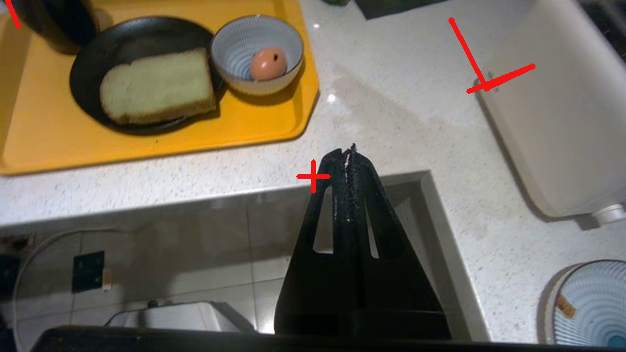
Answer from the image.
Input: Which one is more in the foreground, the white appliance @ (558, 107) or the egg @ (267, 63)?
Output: white appliance
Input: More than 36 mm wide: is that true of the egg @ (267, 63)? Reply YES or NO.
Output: YES
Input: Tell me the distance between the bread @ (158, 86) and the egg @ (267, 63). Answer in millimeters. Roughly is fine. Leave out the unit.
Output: 141
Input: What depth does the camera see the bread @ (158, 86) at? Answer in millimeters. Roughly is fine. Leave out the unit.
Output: 398
